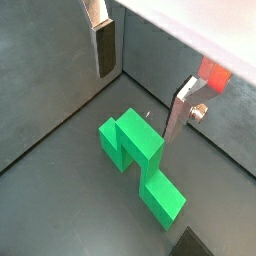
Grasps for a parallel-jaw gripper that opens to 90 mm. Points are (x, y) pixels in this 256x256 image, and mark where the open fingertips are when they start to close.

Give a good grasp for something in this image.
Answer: [[124, 180], [161, 134]]

